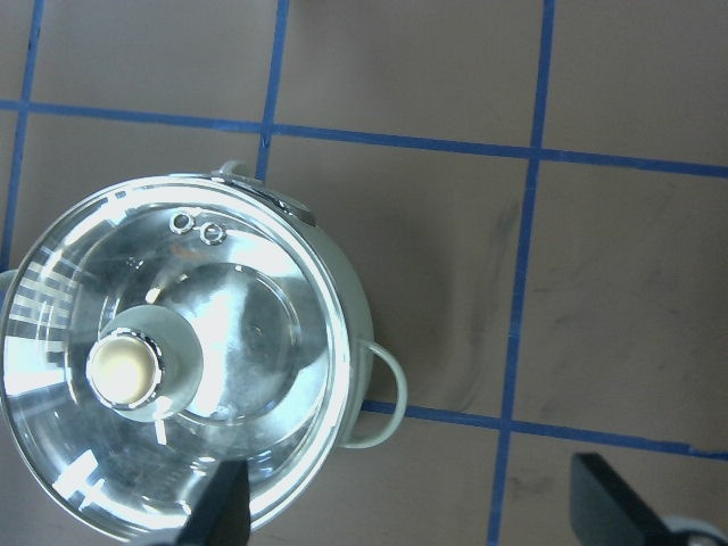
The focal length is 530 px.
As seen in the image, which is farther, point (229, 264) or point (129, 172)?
point (129, 172)

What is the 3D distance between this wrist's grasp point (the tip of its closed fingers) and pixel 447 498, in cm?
33.4

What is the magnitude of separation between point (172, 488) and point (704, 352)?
44.1cm

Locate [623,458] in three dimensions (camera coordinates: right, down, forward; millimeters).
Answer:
(215, 161, 446)

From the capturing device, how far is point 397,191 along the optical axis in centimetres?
47.1

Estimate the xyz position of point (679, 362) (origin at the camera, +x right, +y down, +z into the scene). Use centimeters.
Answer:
(26.2, 7.9, 44.4)

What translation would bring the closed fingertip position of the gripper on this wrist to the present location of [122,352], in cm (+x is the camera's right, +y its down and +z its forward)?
(-14.6, -1.5, 12.5)

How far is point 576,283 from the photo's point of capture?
1.491 feet

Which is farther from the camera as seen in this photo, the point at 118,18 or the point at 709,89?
the point at 118,18

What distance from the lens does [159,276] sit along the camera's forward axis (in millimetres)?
424

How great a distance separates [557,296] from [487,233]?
0.266 ft

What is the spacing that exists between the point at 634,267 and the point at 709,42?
0.21 metres

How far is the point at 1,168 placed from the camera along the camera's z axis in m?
0.51

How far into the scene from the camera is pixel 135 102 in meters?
0.49

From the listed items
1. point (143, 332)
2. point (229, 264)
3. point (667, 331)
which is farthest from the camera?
point (667, 331)

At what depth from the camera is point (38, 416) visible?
0.36 m

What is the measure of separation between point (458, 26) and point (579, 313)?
0.903ft

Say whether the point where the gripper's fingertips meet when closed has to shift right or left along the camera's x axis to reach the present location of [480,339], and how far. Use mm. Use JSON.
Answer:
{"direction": "right", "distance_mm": 85}

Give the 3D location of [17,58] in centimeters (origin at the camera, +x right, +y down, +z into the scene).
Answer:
(-34.4, -20.5, 50.7)

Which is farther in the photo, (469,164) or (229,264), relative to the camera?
(469,164)

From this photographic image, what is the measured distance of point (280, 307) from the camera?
0.42 metres

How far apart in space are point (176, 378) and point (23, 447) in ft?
0.46

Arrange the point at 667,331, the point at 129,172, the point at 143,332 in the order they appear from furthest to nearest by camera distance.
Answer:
1. the point at 129,172
2. the point at 667,331
3. the point at 143,332

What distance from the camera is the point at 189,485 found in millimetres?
388

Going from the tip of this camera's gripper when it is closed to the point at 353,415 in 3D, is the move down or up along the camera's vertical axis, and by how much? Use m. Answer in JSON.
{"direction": "down", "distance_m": 0.041}

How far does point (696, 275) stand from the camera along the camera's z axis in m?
0.45

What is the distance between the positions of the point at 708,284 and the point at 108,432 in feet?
1.64
